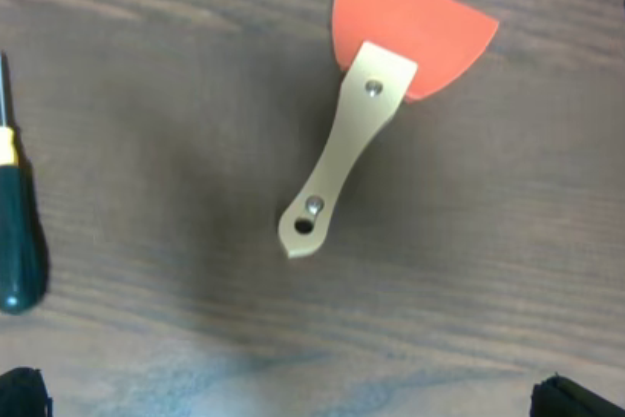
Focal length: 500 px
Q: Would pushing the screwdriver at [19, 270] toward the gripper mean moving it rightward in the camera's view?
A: yes
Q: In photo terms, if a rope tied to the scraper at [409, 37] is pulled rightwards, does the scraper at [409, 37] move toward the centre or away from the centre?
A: away from the centre
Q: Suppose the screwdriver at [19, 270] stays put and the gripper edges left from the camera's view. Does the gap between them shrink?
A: yes
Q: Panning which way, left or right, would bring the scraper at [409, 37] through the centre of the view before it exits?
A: right
